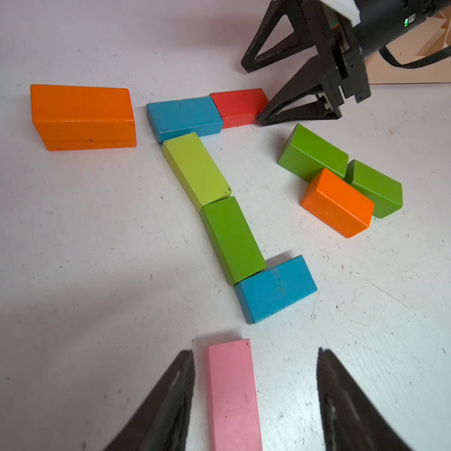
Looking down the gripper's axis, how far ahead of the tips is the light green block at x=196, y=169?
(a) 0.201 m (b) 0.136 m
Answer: (b)
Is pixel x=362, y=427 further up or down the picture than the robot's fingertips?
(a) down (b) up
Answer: (a)
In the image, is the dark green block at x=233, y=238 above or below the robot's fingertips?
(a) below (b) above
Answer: (b)
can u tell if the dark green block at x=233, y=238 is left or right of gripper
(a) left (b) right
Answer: (a)
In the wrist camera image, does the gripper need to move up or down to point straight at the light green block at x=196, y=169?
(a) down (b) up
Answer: (b)
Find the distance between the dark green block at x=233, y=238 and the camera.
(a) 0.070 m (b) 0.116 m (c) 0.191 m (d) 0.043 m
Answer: (c)
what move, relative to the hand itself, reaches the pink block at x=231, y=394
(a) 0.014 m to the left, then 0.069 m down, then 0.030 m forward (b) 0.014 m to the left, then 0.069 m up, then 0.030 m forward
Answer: (a)
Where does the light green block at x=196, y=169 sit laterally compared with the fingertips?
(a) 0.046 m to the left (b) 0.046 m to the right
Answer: (a)
